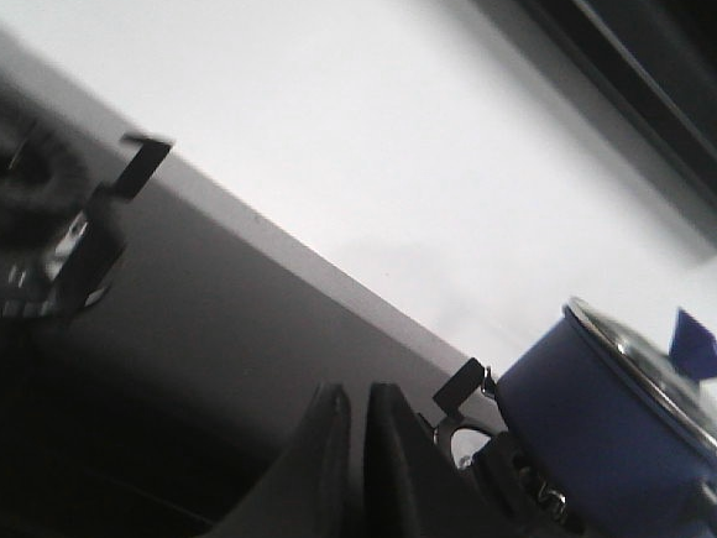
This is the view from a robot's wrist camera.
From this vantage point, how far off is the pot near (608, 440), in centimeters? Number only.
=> 35.9
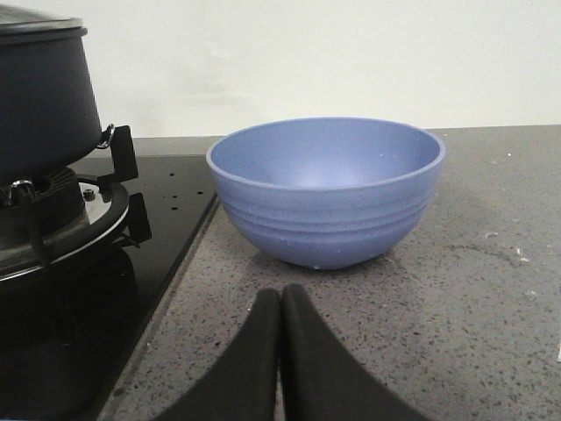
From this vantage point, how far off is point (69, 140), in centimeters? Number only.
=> 29.1
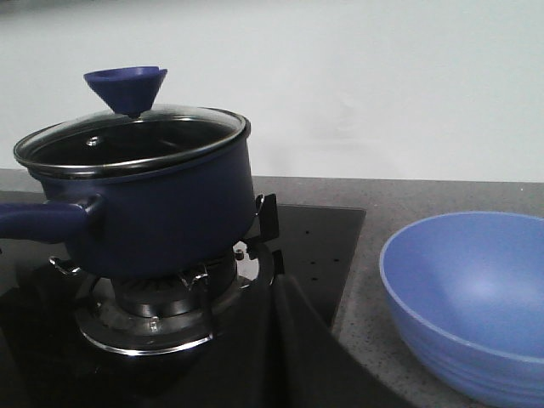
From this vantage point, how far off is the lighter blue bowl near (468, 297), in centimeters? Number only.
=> 32.5
